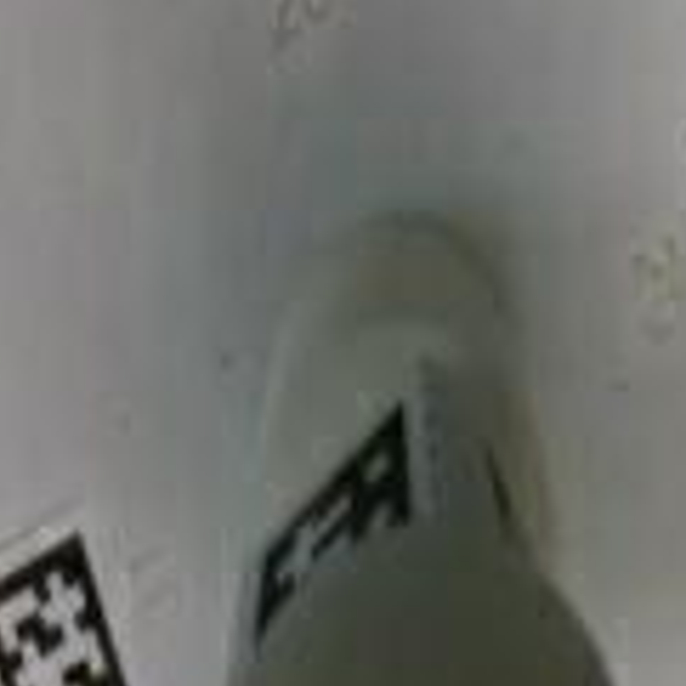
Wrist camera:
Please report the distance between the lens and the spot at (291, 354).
5.3 inches.

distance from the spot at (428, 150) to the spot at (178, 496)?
2.0 inches.

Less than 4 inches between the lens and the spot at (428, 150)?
No.

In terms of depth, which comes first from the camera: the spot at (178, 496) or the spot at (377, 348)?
The spot at (377, 348).

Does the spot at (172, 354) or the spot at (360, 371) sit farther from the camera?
The spot at (172, 354).

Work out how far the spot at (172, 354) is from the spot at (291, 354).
0.8 inches.

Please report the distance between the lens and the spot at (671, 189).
5.2 inches.

